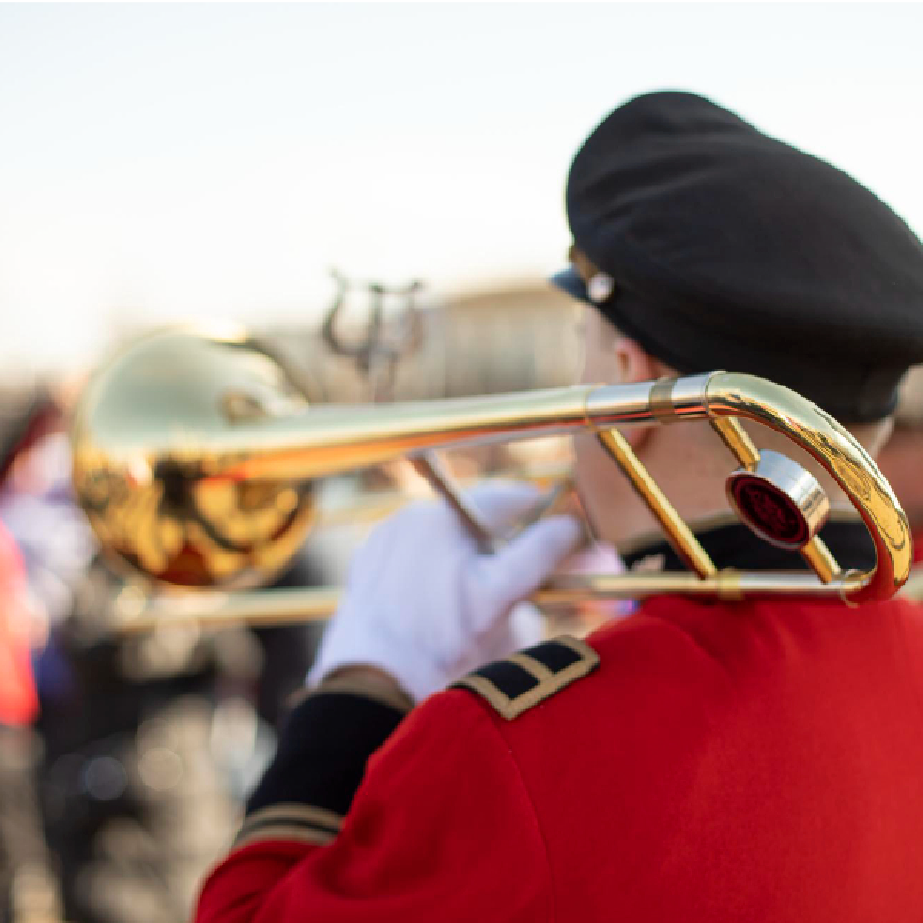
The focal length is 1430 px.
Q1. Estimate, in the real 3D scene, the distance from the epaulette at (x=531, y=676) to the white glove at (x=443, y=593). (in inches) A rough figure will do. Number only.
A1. 9

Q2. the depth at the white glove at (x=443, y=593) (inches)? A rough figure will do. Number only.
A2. 39

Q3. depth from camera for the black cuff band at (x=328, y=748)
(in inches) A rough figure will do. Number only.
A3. 34

